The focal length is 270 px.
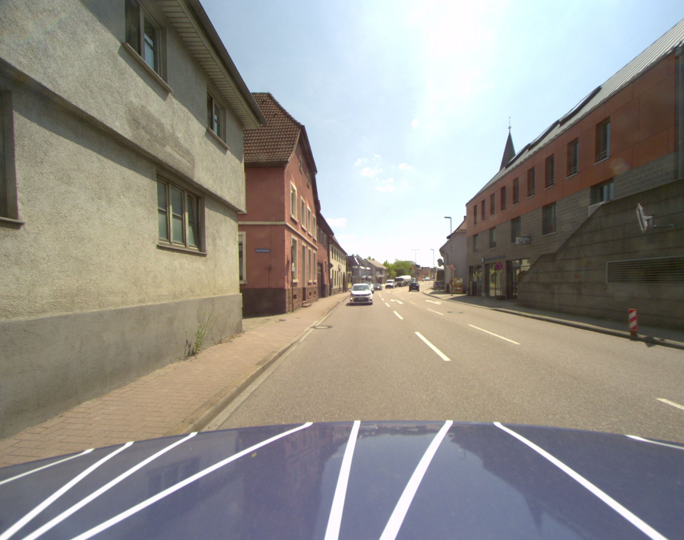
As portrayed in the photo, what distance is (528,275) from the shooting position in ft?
46.1

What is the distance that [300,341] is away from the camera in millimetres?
7932

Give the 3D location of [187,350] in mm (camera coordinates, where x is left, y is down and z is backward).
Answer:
(2857, 1517, -5188)

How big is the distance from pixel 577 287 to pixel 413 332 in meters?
7.87

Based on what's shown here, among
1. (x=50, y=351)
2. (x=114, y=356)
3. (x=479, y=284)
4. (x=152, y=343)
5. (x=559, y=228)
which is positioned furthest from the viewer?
(x=479, y=284)

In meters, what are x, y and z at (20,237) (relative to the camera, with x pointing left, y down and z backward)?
(3.04, -0.30, -2.80)

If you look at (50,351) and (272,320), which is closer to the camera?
(50,351)

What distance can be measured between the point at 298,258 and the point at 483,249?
1776cm

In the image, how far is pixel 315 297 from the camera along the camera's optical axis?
19901mm

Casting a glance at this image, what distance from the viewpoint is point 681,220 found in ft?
23.3

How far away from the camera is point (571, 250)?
1109 cm

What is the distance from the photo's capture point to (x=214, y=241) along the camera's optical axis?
638cm

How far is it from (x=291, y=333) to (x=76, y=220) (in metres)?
6.40

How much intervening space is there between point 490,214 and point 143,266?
24.5 meters

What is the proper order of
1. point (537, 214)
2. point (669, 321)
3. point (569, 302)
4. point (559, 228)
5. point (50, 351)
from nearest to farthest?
1. point (50, 351)
2. point (669, 321)
3. point (569, 302)
4. point (559, 228)
5. point (537, 214)

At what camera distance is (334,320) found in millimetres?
12180

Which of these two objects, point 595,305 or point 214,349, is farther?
point 595,305

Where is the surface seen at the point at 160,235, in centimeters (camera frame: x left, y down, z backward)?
(307, -58, -489)

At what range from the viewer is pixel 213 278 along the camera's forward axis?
20.7 ft

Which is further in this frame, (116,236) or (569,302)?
(569,302)

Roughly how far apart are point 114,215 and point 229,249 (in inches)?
129

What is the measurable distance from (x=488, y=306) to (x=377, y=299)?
10528 mm

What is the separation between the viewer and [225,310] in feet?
22.1
